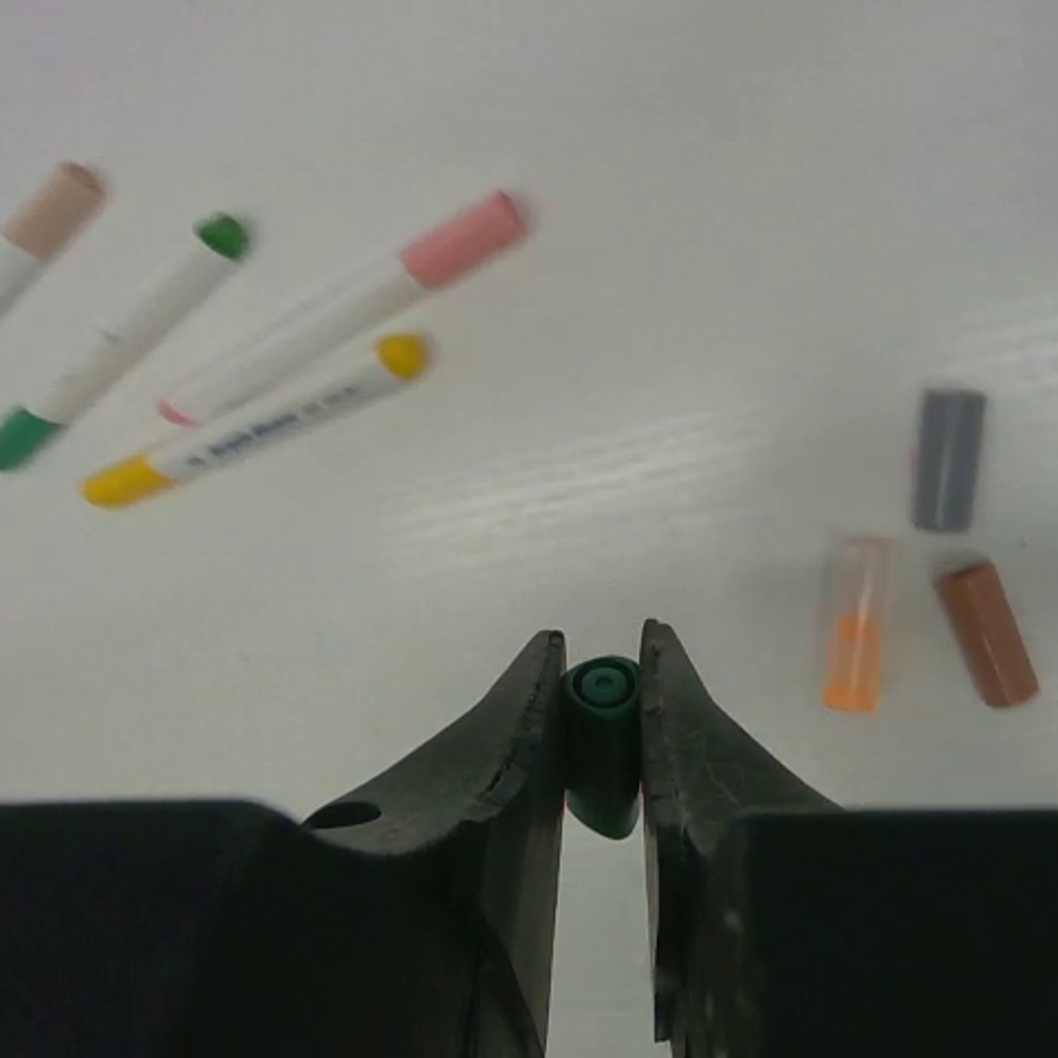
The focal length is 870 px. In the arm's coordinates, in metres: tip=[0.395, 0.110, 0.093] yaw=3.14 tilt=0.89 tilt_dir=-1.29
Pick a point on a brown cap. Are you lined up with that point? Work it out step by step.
Brown cap: at (47, 221)
Going straight down, the gripper lands at: (705, 604)
Gap right in the picture ≈ -0.201 m
Gap up in the picture ≈ 0.113 m
Picture right, in the arm's axes = (cos(yaw), sin(yaw)) = (cos(3.14), sin(3.14)) = (-1.000, 0.002)
Picture up, in the arm's axes = (-sin(yaw), cos(yaw)) = (-0.002, -1.000)
Move = gap right * picture right + gap up * picture up = -0.201 * (-1.000, 0.002) + 0.113 * (-0.002, -1.000) = (0.201, -0.113) m
New position = tip + move = (0.395, 0.110) + (0.201, -0.113) = (0.596, -0.003) m
Distance to move = sqrt(0.201^2 + (-0.113)^2) = 0.231 m
Lined up (within 0.02 m)? 0.231 >= 0.02, so no
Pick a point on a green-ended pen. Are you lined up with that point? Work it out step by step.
Green-ended pen: at (179, 287)
Going straight down, the gripper lands at: (705, 604)
Gap right in the picture ≈ -0.151 m
Gap up in the picture ≈ 0.089 m
Picture right, in the arm's axes = (cos(yaw), sin(yaw)) = (cos(3.14), sin(3.14)) = (-1.000, 0.002)
Picture up, in the arm's axes = (-sin(yaw), cos(yaw)) = (-0.002, -1.000)
Move = gap right * picture right + gap up * picture up = -0.151 * (-1.000, 0.002) + 0.089 * (-0.002, -1.000) = (0.151, -0.089) m
New position = tip + move = (0.395, 0.110) + (0.151, -0.089) = (0.546, 0.021) m
Distance to move = sqrt(0.151^2 + (-0.089)^2) = 0.175 m
Lined up (within 0.02 m)? 0.175 >= 0.02, so no
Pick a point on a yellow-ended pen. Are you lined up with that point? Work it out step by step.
Yellow-ended pen: at (340, 386)
Going straight down, the gripper lands at: (705, 604)
Gap right in the picture ≈ -0.096 m
Gap up in the picture ≈ 0.057 m
Picture right, in the arm's axes = (cos(yaw), sin(yaw)) = (cos(3.14), sin(3.14)) = (-1.000, 0.002)
Picture up, in the arm's axes = (-sin(yaw), cos(yaw)) = (-0.002, -1.000)
Move = gap right * picture right + gap up * picture up = -0.096 * (-1.000, 0.002) + 0.057 * (-0.002, -1.000) = (0.096, -0.057) m
New position = tip + move = (0.395, 0.110) + (0.096, -0.057) = (0.491, 0.053) m
Distance to move = sqrt(0.096^2 + (-0.057)^2) = 0.112 m
Lined up (within 0.02 m)? 0.112 >= 0.02, so no
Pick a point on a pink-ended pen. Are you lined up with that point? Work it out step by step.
Pink-ended pen: at (375, 292)
Going straight down, the gripper lands at: (705, 604)
Gap right in the picture ≈ -0.084 m
Gap up in the picture ≈ 0.080 m
Picture right, in the arm's axes = (cos(yaw), sin(yaw)) = (cos(3.14), sin(3.14)) = (-1.000, 0.002)
Picture up, in the arm's axes = (-sin(yaw), cos(yaw)) = (-0.002, -1.000)
Move = gap right * picture right + gap up * picture up = -0.084 * (-1.000, 0.002) + 0.080 * (-0.002, -1.000) = (0.084, -0.080) m
New position = tip + move = (0.395, 0.110) + (0.084, -0.080) = (0.479, 0.030) m
Distance to move = sqrt(0.084^2 + (-0.080)^2) = 0.116 m
Lined up (within 0.02 m)? 0.116 >= 0.02, so no
